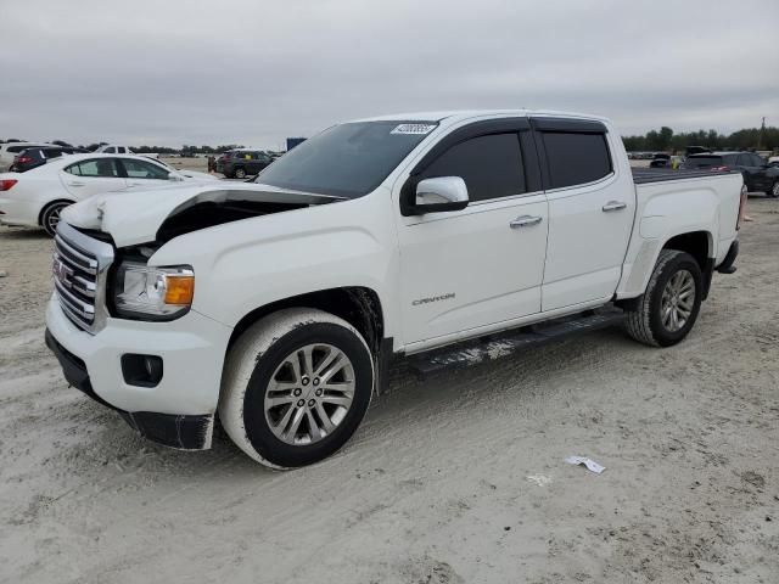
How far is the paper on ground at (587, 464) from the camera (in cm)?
358.0
